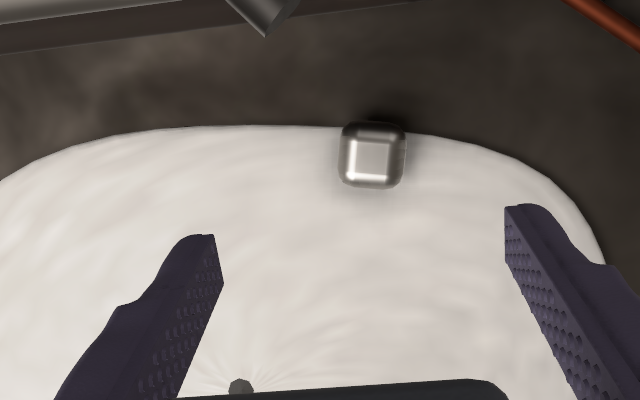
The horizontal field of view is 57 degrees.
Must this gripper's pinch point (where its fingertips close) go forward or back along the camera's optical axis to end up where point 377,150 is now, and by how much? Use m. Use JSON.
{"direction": "forward", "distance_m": 0.067}

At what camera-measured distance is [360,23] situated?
0.241 m

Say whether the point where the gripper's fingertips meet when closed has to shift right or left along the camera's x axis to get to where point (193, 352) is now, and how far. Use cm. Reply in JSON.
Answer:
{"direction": "left", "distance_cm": 4.1}

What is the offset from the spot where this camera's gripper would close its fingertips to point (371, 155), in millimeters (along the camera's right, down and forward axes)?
(10, -31, 68)

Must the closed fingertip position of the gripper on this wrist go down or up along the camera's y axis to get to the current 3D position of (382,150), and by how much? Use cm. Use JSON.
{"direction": "up", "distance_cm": 3.3}

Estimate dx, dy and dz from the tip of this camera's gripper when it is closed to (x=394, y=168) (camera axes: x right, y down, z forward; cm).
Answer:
(1.9, -2.6, 6.9)

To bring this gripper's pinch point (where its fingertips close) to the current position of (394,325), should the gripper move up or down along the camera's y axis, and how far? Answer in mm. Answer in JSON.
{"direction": "down", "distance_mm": 45}

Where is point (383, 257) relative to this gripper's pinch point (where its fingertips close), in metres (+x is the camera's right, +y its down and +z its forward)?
(0.017, 0.013, 0.096)

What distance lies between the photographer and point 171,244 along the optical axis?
0.880 ft

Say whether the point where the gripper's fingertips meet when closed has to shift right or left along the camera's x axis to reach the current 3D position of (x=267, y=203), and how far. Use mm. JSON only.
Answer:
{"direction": "left", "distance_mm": 34}

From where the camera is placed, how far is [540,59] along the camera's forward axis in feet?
0.793

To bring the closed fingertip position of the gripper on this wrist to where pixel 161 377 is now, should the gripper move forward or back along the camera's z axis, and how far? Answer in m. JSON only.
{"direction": "back", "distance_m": 0.049}

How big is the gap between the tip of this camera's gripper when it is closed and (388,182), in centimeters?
7.6

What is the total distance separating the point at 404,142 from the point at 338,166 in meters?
0.029

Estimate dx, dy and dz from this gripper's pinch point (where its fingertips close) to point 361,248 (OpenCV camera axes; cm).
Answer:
(0.8, 0.8, 9.5)

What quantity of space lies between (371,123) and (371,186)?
0.084 feet

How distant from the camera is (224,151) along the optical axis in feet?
0.846

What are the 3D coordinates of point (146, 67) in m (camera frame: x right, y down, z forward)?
(-0.074, -0.057, 0.252)

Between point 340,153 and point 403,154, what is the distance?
1.01 inches

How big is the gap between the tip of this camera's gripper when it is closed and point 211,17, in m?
0.086
